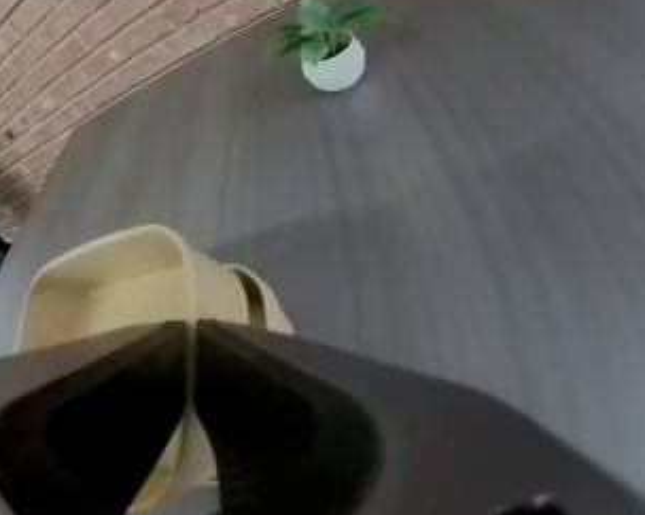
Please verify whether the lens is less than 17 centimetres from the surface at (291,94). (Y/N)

N.

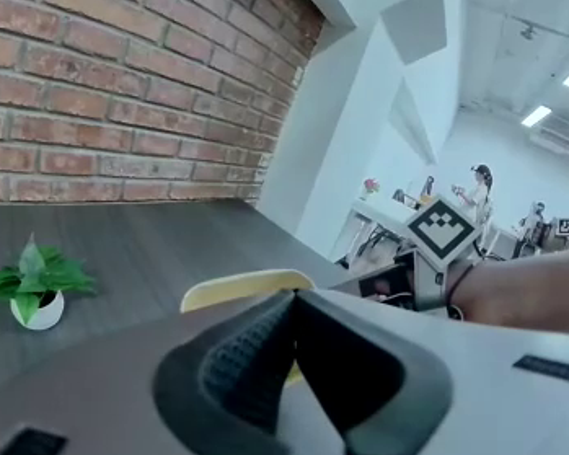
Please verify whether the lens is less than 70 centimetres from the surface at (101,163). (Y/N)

Y.

